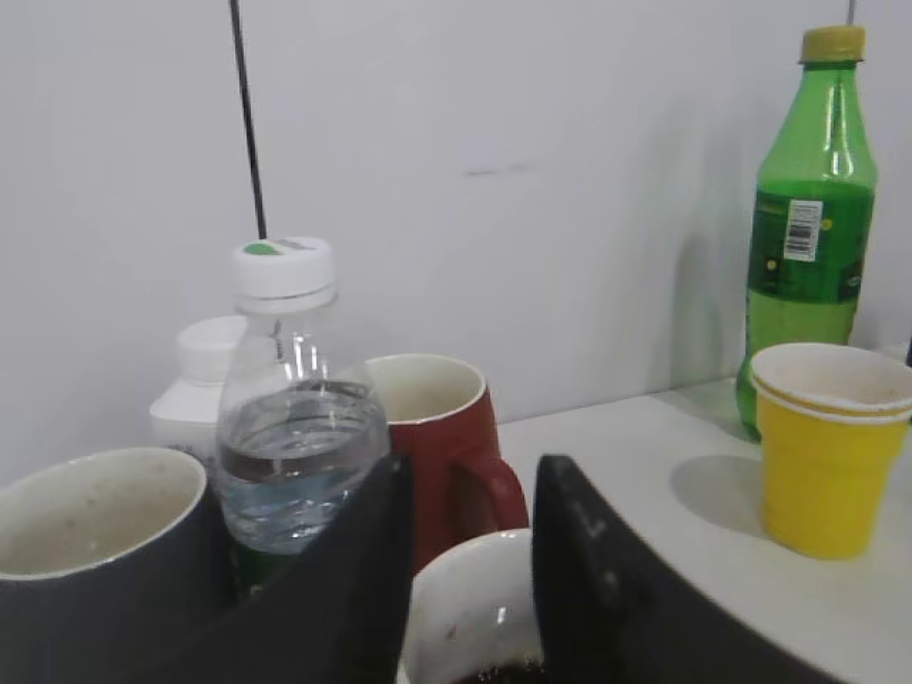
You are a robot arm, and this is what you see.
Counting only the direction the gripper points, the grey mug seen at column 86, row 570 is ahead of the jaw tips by 3 inches.
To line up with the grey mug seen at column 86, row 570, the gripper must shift left.
